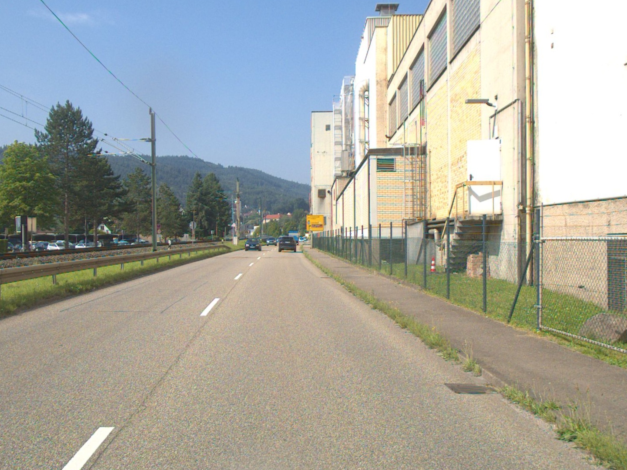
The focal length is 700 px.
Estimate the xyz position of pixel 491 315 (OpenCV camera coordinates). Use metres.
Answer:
(3.33, 1.43, 13.34)

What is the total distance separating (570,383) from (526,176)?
38.4ft

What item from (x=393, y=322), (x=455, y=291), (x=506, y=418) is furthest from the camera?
(x=455, y=291)

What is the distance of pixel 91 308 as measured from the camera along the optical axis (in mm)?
15213

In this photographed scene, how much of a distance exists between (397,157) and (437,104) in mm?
3595

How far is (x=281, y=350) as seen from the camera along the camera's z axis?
9.84 m

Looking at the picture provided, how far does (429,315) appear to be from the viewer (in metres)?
13.8

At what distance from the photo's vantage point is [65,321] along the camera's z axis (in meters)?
12.8

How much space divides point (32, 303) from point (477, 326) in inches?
362

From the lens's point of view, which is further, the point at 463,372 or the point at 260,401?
the point at 463,372

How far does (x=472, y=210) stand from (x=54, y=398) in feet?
50.2

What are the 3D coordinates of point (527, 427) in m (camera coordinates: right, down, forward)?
(1.81, 1.56, 6.06)

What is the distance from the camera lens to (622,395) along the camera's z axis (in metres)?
6.88

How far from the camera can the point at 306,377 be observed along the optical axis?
7.94 m

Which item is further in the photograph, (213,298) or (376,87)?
(376,87)

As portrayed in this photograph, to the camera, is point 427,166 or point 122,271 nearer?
point 122,271

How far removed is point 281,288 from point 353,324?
8758 mm

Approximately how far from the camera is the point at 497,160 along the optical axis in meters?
20.0

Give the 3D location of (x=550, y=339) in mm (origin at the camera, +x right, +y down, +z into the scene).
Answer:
(3463, 1457, 10468)

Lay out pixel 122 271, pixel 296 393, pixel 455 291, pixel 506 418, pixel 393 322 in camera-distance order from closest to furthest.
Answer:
pixel 506 418
pixel 296 393
pixel 393 322
pixel 455 291
pixel 122 271

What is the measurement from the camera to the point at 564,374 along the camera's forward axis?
26.1ft

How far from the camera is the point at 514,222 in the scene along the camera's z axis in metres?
18.8

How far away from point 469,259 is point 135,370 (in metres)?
15.5
